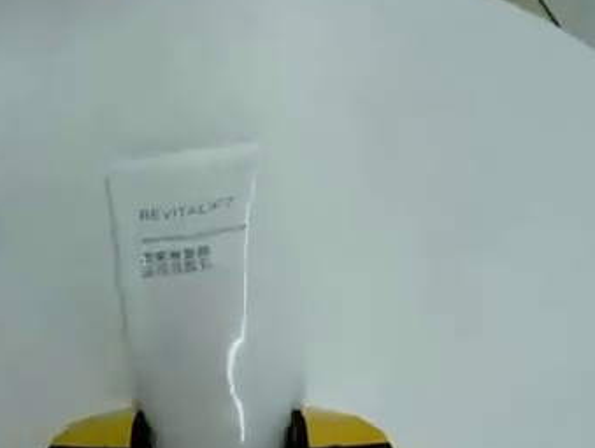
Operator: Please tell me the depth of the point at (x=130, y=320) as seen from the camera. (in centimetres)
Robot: ~11.8 cm
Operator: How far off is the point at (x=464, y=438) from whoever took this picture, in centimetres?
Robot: ~12.8 cm
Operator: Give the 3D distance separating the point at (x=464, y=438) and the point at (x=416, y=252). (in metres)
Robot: ~0.083 m
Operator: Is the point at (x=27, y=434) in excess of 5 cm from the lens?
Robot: yes
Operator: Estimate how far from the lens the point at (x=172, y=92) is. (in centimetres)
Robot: ~15.1 cm
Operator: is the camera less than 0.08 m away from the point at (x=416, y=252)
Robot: no
